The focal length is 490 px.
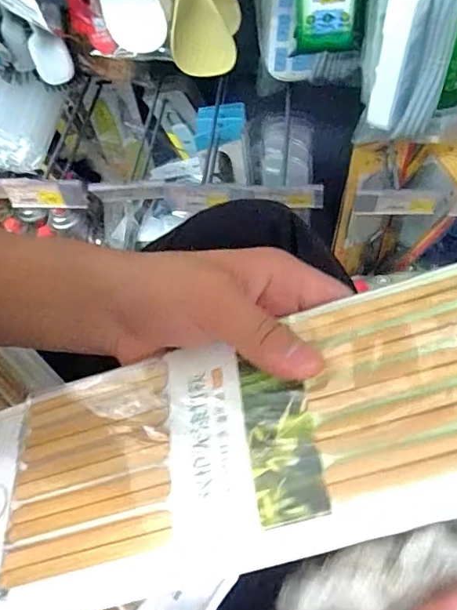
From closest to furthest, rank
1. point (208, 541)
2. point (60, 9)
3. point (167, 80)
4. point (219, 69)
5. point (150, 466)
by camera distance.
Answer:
point (208, 541)
point (150, 466)
point (219, 69)
point (60, 9)
point (167, 80)

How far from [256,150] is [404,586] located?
0.631m

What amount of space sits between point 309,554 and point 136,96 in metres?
0.772

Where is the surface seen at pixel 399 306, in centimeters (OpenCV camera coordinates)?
(8.3, 0.1, 22.9)

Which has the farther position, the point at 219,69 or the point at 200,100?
the point at 200,100

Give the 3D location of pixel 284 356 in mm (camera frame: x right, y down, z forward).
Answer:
(26, 23, 222)

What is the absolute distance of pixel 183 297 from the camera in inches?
9.19

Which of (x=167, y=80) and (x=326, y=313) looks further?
(x=167, y=80)

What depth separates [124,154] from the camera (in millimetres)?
919

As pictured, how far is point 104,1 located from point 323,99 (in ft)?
1.014

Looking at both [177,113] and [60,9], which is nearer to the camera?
[60,9]

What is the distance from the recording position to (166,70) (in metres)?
0.726

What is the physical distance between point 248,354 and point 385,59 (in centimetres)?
43.5

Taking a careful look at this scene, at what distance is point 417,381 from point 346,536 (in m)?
0.069

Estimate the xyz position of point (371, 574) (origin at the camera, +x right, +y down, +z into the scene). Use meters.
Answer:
(0.053, 0.098, 0.182)

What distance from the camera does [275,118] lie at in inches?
27.34

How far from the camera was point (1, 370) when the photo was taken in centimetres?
40.2

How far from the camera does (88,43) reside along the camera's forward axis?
63.4 cm

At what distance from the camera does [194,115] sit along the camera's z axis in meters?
0.758

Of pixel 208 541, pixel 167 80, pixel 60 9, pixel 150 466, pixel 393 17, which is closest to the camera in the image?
pixel 208 541

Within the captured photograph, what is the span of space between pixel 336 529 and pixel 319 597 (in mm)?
24

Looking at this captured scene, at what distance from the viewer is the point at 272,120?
69.7cm

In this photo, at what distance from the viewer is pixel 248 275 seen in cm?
24.9
